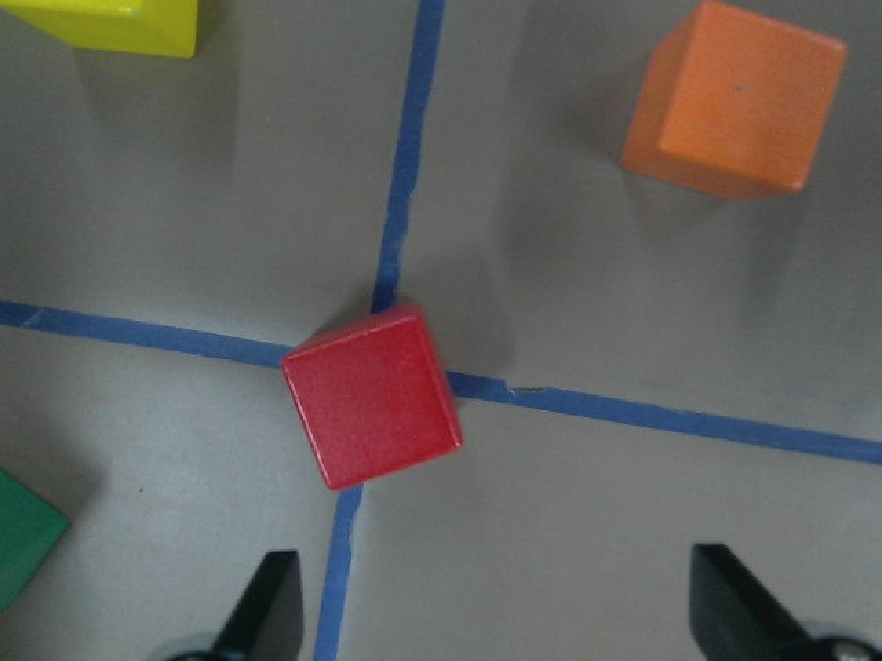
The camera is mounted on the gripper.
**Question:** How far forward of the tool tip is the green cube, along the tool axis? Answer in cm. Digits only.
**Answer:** 8.8

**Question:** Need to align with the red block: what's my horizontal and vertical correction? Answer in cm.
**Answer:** left by 3.7 and up by 3.3

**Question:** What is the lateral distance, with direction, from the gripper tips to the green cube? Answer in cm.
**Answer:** left by 17.5

